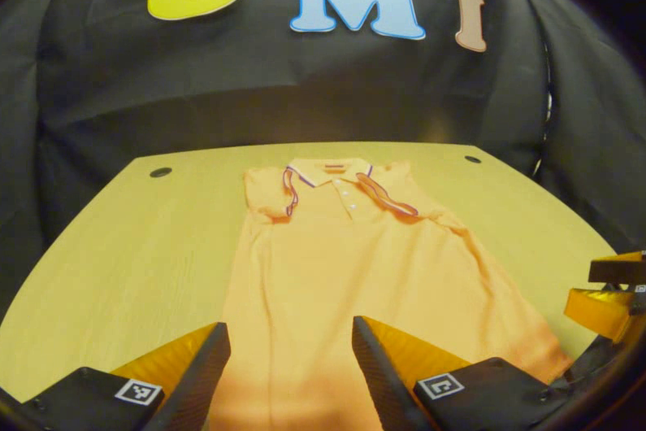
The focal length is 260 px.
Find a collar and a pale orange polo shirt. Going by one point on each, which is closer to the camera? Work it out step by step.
Collar: at (314, 169), depth ≈ 52.9 cm
Pale orange polo shirt: at (354, 248), depth ≈ 33.0 cm
Compare the depths: 33.0 < 52.9
Answer: pale orange polo shirt
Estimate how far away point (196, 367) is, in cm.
8.8
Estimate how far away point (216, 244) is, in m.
0.353
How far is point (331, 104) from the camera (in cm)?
64.4
